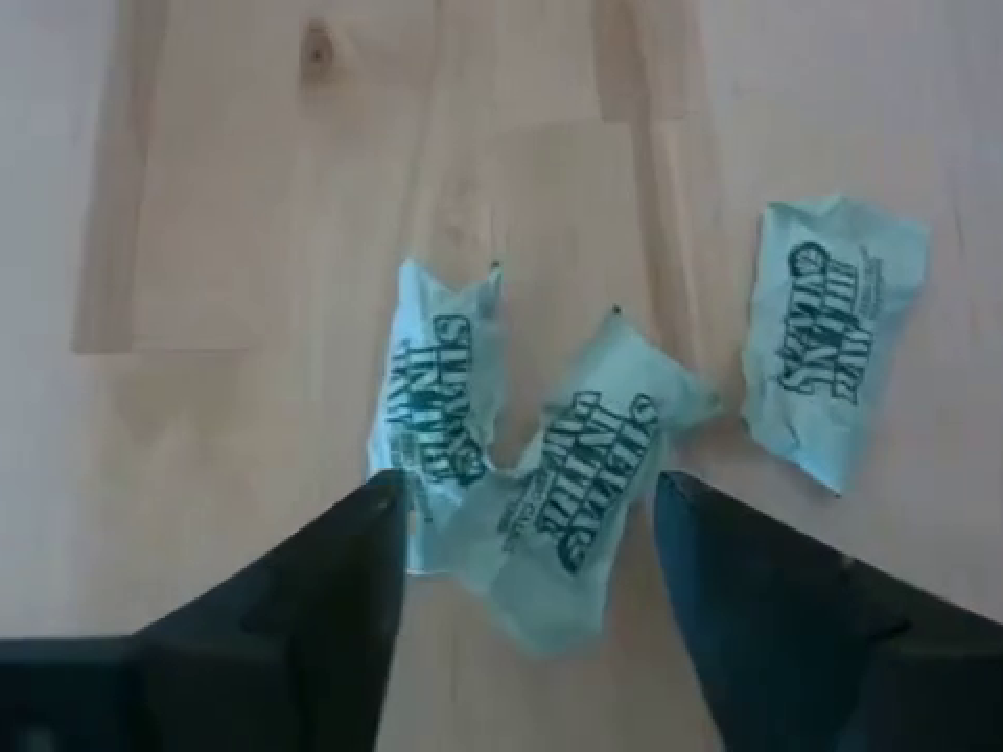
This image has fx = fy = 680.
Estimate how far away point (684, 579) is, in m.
0.094
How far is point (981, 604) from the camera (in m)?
0.116
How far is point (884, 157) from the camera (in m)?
0.136
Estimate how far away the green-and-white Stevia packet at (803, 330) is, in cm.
12.4
